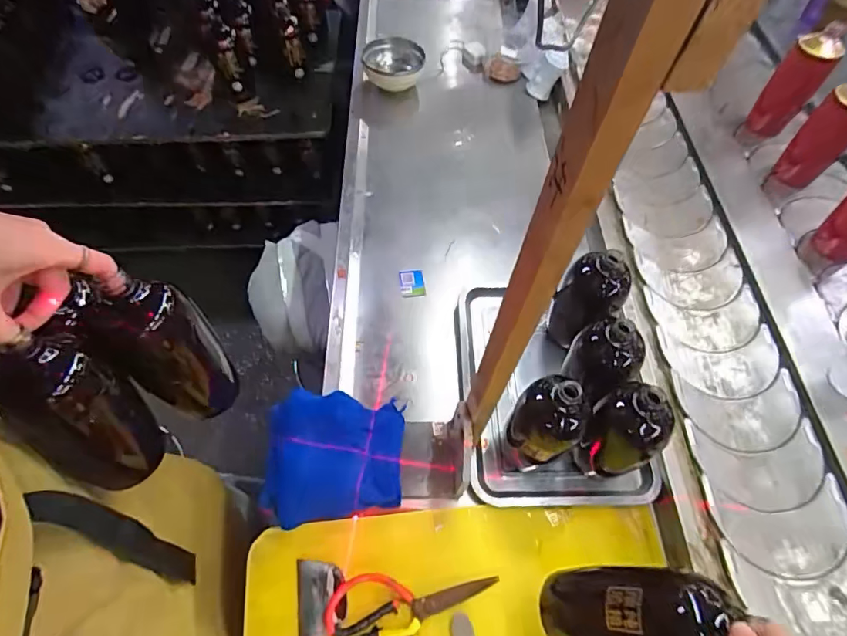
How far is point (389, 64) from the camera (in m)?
1.047
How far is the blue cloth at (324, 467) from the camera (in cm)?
63.8
